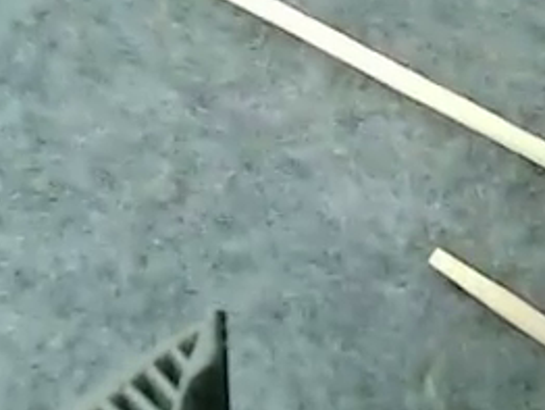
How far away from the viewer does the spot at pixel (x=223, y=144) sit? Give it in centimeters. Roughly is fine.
20

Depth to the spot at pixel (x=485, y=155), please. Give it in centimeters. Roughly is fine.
20

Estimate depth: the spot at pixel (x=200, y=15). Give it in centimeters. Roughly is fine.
21

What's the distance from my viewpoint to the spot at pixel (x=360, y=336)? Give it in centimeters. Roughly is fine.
19

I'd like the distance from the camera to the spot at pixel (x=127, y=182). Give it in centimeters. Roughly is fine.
20

